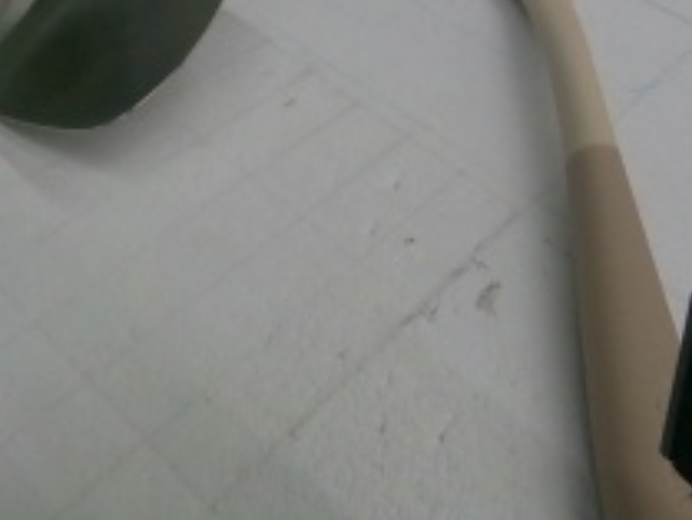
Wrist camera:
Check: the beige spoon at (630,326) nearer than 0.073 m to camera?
no

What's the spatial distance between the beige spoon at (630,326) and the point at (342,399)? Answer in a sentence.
The 3D distance between the beige spoon at (630,326) and the point at (342,399) comes to 0.067 m.

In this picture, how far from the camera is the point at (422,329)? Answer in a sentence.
Measured from the camera, the point at (422,329) is 0.179 m away.

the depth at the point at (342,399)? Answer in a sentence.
The point at (342,399) has a depth from the camera of 0.163 m.

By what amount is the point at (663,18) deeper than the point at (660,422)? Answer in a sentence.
The additional distance from the camera to the point at (663,18), beyond the point at (660,422), is 0.130 m.

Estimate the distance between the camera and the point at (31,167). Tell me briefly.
The depth at the point at (31,167) is 0.186 m.

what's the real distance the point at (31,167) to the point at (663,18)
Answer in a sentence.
In the real scene, the point at (31,167) and the point at (663,18) are separated by 0.233 m, point to point.

